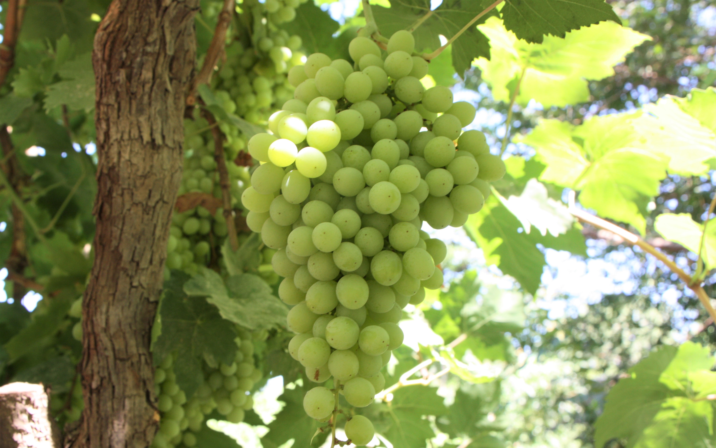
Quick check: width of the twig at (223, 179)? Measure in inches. 0.3 in
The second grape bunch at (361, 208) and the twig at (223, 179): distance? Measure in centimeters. 24.5 cm
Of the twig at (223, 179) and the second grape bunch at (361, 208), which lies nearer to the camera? the second grape bunch
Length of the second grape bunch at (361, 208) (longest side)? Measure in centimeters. 21.0 cm
